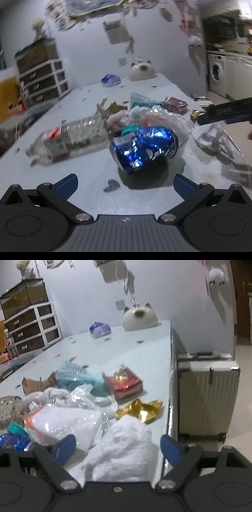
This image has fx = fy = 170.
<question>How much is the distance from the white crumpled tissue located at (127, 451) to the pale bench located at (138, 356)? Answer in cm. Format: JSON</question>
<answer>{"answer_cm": 35.0}</answer>
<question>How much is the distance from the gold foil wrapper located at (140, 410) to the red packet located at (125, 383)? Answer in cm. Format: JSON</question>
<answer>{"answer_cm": 7.3}</answer>
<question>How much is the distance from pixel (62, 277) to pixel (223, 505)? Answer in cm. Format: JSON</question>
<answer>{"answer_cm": 122.8}</answer>
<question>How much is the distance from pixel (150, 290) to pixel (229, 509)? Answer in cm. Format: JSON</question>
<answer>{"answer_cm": 99.9}</answer>
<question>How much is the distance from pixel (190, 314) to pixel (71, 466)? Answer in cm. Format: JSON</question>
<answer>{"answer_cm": 94.9}</answer>
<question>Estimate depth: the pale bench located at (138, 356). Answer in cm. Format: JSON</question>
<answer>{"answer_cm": 47.1}</answer>
